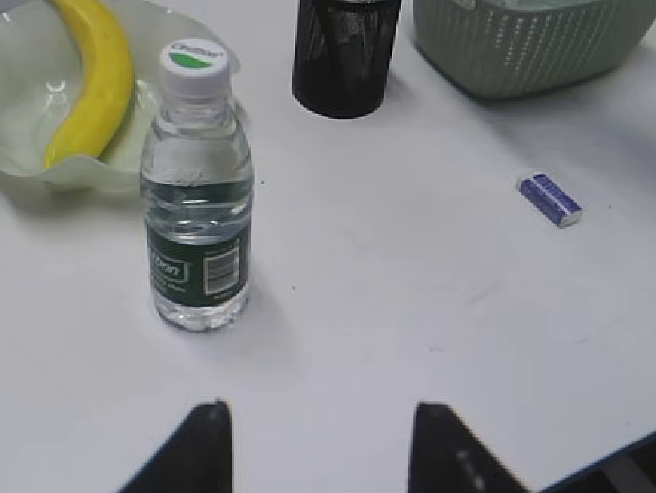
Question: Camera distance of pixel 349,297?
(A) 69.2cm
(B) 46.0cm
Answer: B

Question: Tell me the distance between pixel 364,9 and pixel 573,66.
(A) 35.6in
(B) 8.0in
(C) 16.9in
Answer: B

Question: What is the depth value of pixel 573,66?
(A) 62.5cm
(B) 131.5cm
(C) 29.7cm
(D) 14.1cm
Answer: A

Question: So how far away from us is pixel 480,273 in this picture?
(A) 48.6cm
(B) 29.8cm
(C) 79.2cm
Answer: A

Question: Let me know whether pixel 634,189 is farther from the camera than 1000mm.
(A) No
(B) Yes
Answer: A

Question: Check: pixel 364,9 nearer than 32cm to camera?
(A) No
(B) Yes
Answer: A

